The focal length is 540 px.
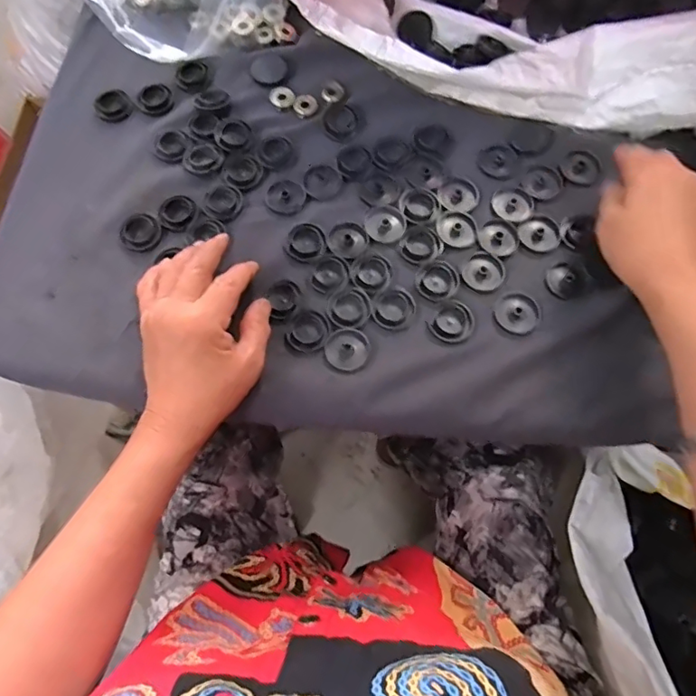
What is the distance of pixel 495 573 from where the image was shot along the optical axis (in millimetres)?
438

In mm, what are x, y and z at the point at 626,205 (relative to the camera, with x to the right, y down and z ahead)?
(180, -92, 347)

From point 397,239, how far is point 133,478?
0.877 feet

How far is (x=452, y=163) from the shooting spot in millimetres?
465

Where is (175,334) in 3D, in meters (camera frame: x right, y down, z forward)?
(-0.113, -0.009, 0.352)

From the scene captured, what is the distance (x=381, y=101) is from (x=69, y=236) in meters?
0.294

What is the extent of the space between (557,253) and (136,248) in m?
0.345

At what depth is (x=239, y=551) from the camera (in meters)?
0.460

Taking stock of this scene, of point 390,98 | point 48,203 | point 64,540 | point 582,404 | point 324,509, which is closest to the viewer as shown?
point 64,540

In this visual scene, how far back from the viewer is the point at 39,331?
1.370 feet

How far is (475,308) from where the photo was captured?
420 millimetres

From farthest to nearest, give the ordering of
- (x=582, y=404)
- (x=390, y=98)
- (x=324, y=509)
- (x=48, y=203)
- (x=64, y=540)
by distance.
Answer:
(x=324, y=509) > (x=390, y=98) > (x=48, y=203) > (x=582, y=404) > (x=64, y=540)

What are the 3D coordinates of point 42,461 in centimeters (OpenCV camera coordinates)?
(-27.1, 10.1, 47.6)

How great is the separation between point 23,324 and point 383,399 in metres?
0.286

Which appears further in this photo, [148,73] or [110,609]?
[148,73]

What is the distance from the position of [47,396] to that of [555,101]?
602mm

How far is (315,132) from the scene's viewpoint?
47.9 centimetres

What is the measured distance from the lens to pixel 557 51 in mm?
464

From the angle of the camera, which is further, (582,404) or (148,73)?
(148,73)

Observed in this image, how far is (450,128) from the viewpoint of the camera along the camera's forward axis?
1.576 feet

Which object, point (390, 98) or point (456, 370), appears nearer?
point (456, 370)

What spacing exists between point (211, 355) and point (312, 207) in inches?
6.65

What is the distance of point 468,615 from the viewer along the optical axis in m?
0.436
